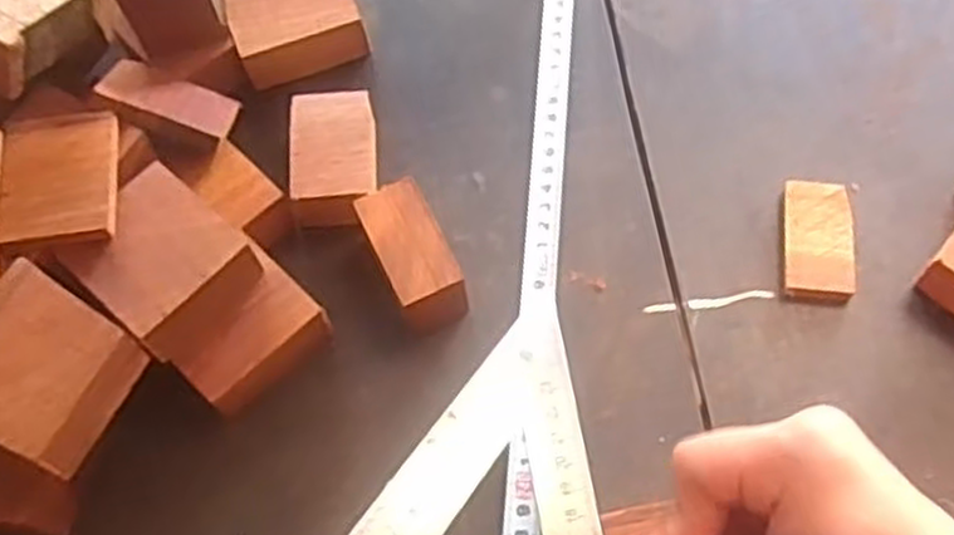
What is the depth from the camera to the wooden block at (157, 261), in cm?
39.4
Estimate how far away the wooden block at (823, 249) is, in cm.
43.5
